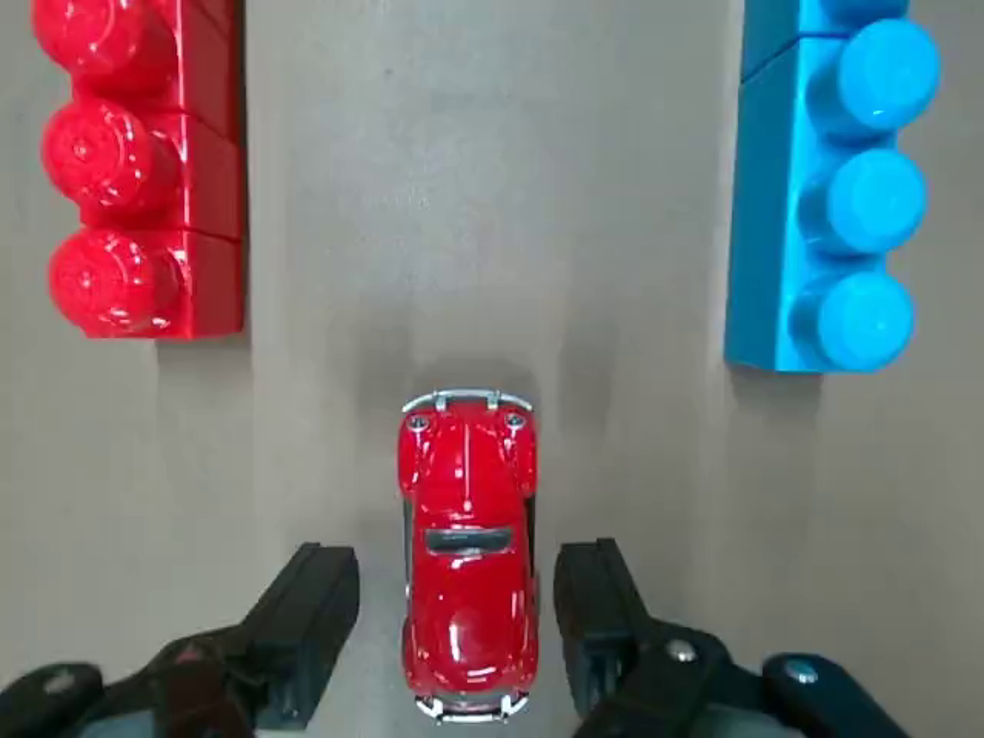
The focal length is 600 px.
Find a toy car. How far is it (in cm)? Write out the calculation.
Pixel: (469, 462)
Endpoints: (405, 556), (534, 555)
Apparent span = sqrt((534 - 405)**2 + (556 - 555)**2) = 129 px
Actual span ~ 4.0 cm
Distance = focal length * actual span / apparent span = 600 * 4.0 / 129 = 18.6 cm
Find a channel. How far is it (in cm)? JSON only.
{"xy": [492, 202], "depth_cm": 20.1}
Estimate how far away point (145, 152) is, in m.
0.148
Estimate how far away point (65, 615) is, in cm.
21.0
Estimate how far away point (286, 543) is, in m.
0.211
